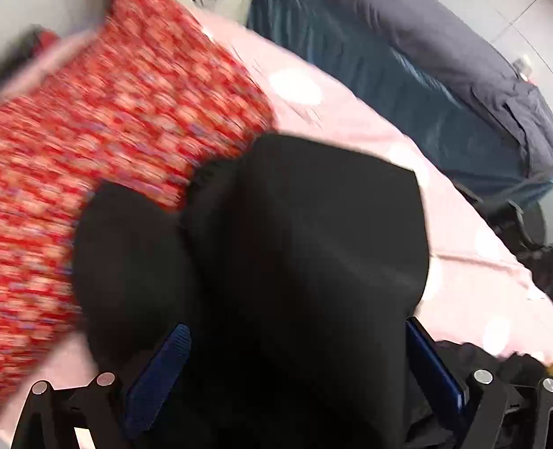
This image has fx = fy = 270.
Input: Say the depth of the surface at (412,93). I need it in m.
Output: 0.758 meters.
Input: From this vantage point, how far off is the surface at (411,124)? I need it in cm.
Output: 83.7 centimeters.
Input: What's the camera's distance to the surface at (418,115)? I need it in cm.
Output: 78.8 centimeters.
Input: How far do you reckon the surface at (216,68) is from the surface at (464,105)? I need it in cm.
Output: 75.0 centimeters.
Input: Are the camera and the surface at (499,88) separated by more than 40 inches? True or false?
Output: False.
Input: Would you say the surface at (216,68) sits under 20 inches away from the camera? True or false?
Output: True.
